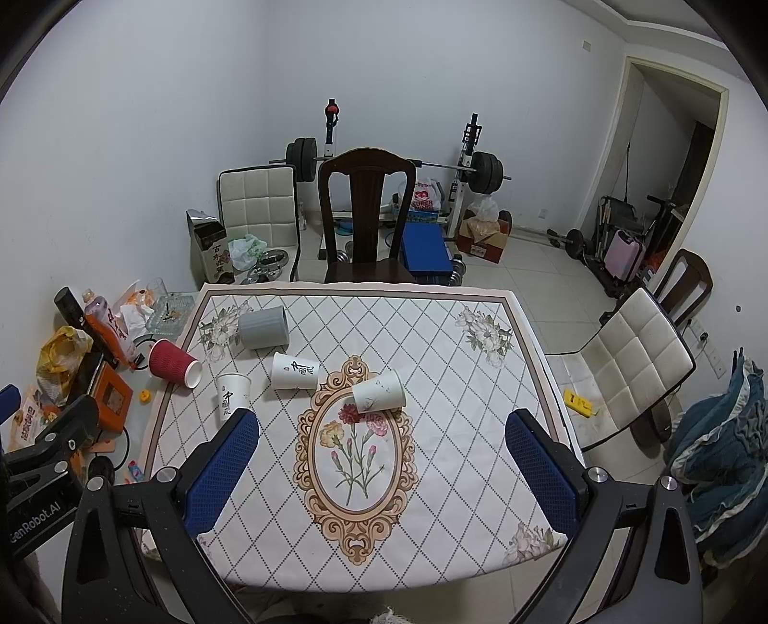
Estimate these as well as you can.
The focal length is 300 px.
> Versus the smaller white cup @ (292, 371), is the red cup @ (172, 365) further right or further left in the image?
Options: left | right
left
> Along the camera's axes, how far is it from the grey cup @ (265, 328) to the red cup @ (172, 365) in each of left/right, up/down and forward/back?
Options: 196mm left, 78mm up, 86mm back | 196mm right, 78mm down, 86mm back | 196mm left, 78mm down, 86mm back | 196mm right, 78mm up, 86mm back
196mm left, 78mm down, 86mm back
